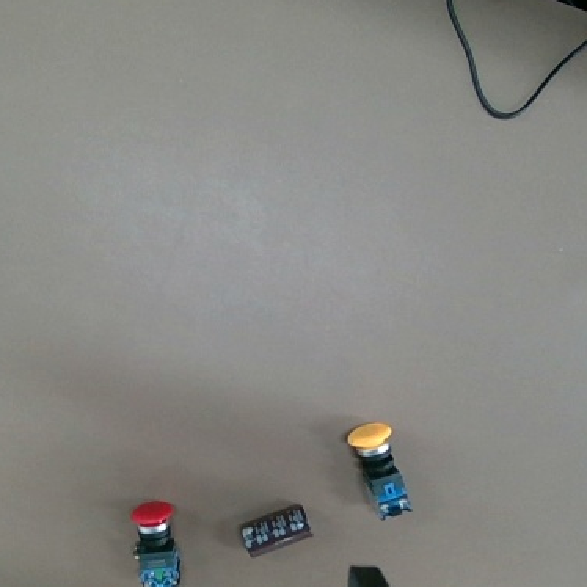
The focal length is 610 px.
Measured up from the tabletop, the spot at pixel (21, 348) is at 0.0 cm.
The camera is 55.4 cm above the tabletop.
